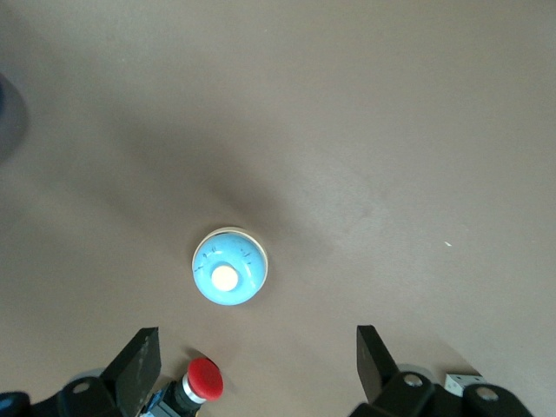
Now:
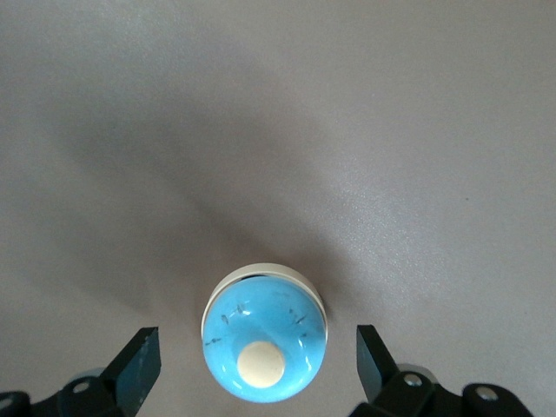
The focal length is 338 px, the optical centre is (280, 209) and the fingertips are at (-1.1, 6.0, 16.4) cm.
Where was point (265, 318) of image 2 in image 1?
[227, 254]
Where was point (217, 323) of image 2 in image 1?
[201, 258]
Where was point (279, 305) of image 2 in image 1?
[235, 247]
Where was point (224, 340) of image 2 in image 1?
[204, 266]
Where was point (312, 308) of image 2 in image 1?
[255, 250]
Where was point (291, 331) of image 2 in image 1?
[241, 261]
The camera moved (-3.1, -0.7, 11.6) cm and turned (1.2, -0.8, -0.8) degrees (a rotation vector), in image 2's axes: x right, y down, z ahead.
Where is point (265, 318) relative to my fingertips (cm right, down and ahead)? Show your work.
Same point in image 1: (227, 254)
Lens distortion: small
Without the rotation = (227, 254) rotated by (-1.2, 0.8, 0.8) degrees = (231, 260)
Disparity in y = 260 - 318 = -58 px
Pixels from centre = 260 - 209 = 51 px
Depth = (focal length * move down - pixels from centre * move ahead) / disparity = (338 * (-0.7) - 51 * 11.6) / (-58) = (-236.6 - 591.6) / (-58) = -828.2 / (-58) = 14.3 cm
Right of the camera = (x - centre x) * depth / focal length = (265 - 280) * 14.3 / 338 = -0.6 cm
Down from the camera = (y - centre y) * depth / focal length = (318 - 209) * 14.3 / 338 = 4.6 cm
Offset = (right, down, depth) - fingertips = (-0.6, 4.6, 14.3) - (-1.1, 6.0, 16.4) = (0.5, -1.4, -2.1) cm
Would the fingertips close on that exact spot? maybe
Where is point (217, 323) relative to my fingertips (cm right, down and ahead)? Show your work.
Same point in image 1: (201, 258)
Lens distortion: small
Without the rotation = (201, 258) rotated by (-1.2, 0.8, 0.8) degrees = (205, 264)
Disparity in y = 264 - 323 = -59 px
Pixels from centre = 264 - 209 = 55 px
Depth = (focal length * move down - pixels from centre * move ahead) / disparity = (338 * (-0.7) - 55 * 11.6) / (-59) = (-236.6 - 638) / (-59) = -874.6 / (-59) = 14.8 cm
Right of the camera = (x - centre x) * depth / focal length = (217 - 280) * 14.8 / 338 = -2.8 cm
Down from the camera = (y - centre y) * depth / focal length = (323 - 209) * 14.8 / 338 = 5.0 cm
Offset = (right, down, depth) - fingertips = (-2.8, 5.0, 14.8) - (-1.1, 6.0, 16.4) = (-1.7, -1.0, -1.6) cm
Would the fingertips close on that exact spot? maybe
